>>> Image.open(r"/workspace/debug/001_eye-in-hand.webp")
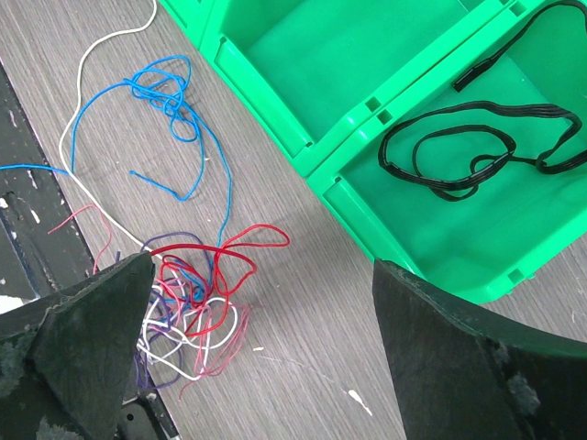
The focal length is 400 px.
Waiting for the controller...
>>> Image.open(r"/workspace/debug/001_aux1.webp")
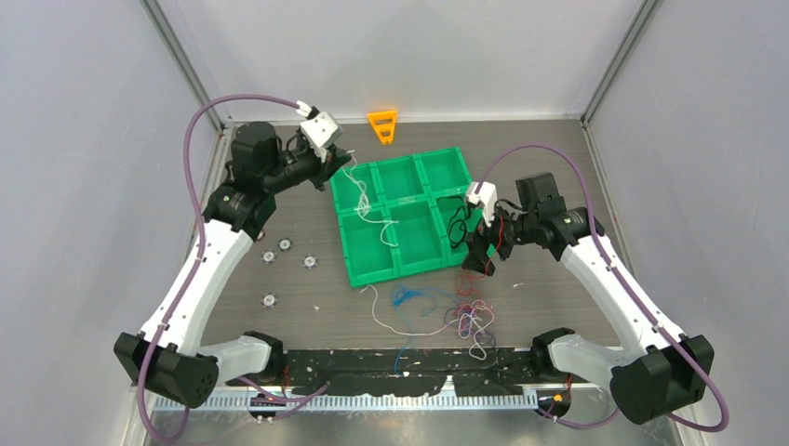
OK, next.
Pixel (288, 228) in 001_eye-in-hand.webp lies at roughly 12 in from the camera.
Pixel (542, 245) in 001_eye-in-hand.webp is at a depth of 9 in.
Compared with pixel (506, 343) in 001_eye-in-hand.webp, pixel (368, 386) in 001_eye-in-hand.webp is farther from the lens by 9 in.
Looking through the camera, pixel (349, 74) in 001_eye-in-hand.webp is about 12 in away.
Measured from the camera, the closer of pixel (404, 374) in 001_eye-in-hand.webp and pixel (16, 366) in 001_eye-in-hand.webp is pixel (16, 366) in 001_eye-in-hand.webp.
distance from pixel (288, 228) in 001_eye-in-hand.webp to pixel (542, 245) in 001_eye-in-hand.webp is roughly 7 in
